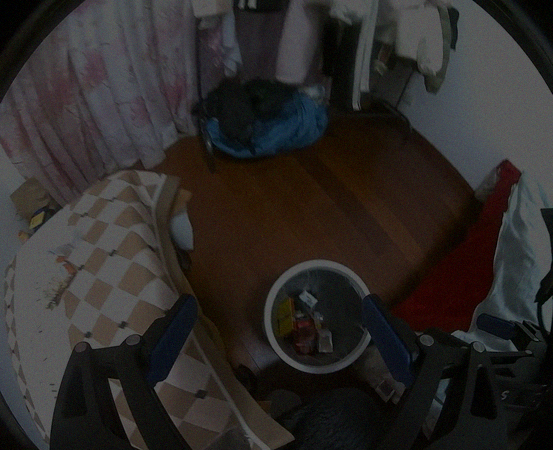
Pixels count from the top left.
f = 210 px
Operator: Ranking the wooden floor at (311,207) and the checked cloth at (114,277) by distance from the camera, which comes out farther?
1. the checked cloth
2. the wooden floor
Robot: 2
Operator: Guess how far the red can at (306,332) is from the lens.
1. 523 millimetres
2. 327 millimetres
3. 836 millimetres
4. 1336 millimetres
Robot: 1
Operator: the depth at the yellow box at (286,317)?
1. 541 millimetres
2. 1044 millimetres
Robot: 1
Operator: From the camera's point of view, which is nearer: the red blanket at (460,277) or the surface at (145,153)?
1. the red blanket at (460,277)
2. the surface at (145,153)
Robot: 1
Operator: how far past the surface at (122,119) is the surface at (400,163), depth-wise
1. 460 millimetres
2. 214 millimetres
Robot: 1
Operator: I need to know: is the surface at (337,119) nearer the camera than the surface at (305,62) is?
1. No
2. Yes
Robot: 1
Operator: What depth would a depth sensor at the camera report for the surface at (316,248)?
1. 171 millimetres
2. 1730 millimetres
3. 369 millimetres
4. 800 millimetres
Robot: 4
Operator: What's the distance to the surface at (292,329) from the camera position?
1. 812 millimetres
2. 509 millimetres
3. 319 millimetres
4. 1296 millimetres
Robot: 2
